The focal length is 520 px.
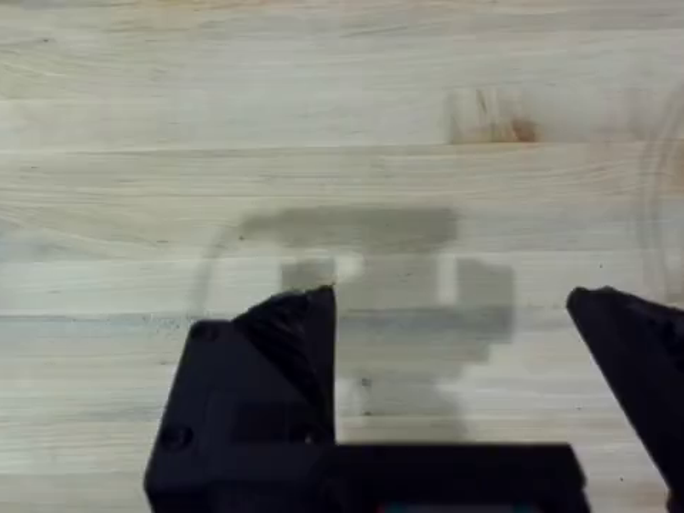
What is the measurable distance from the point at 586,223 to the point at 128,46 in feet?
1.354

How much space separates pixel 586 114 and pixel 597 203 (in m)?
0.074

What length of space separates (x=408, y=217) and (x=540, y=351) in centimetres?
15.9

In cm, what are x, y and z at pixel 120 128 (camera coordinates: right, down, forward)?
(-18.8, -10.8, 43.9)

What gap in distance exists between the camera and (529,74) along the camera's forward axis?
437mm

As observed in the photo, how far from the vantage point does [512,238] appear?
439mm

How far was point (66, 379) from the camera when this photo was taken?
0.442m

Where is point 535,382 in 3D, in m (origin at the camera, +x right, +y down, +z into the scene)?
(0.163, 0.107, 0.440)

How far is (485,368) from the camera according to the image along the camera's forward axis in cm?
44.0

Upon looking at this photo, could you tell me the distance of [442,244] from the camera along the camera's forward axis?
17.29 inches

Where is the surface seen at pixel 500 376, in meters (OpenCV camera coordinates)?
(0.135, 0.102, 0.440)

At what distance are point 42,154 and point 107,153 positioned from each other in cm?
5.6

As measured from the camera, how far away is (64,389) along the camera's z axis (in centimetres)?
44.2

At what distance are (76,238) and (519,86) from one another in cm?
39.6

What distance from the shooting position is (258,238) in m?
0.440

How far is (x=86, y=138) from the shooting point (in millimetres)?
439

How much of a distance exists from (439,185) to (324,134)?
0.106 meters

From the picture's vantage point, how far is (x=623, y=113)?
1.436 ft
